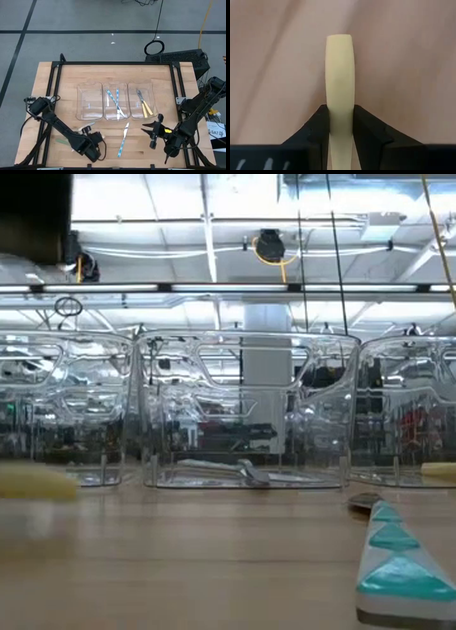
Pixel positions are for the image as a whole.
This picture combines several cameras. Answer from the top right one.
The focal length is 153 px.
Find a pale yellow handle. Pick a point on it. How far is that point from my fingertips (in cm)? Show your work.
Where the fingertips would meet: pixel (339, 113), depth: about 11.0 cm
Pale yellow handle: pixel (339, 117), depth: about 9.4 cm
Ahead = object depth - fingertip depth = 9.4 - 11.0 = -1.6 cm
Right of the fingertips: about -0.1 cm
Down from the fingertips: about 0.0 cm
Straight-line distance = sqrt(ahead^2 + right^2 + down^2) = sqrt((-1.6)^2 + (-0.1)^2 + 0.0^2) = 1.6 cm
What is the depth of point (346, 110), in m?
0.094
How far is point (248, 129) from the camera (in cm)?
11.5
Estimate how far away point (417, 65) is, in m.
0.106
